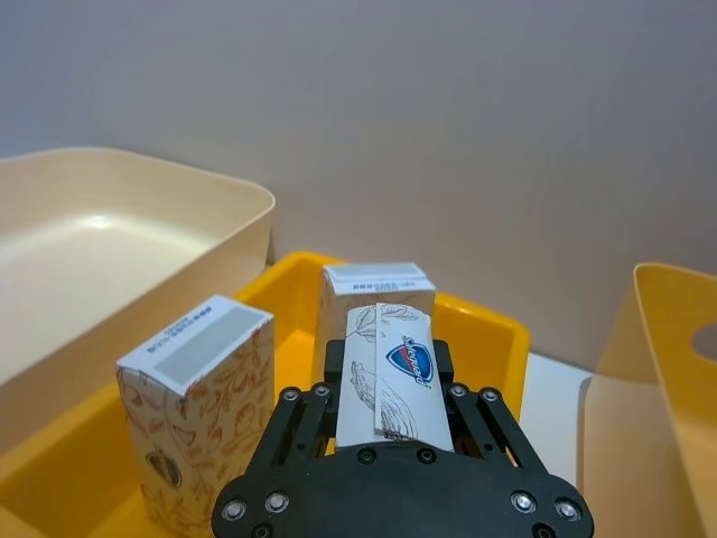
**For this image, determine the depth of the point at (391, 148). [inches]**
approx. 14.5 inches

**If I'm looking through this camera, how far away is the point at (72, 205)? [inches]**
approx. 18.2 inches

**checking depth order, the point at (366, 103) or the point at (110, 438) nearer the camera?**
the point at (110, 438)

**What's the camera's distance to the point at (132, 139)? [inches]**
approx. 18.5 inches

**Range to the point at (62, 235)? [inches]**
approx. 17.5 inches

**Estimate the real-world distance between the point at (240, 315) and the point at (62, 235). [inches]**
approx. 13.9 inches

**I need to know if the point at (240, 315) is closer than 5 inches to the camera.**
no

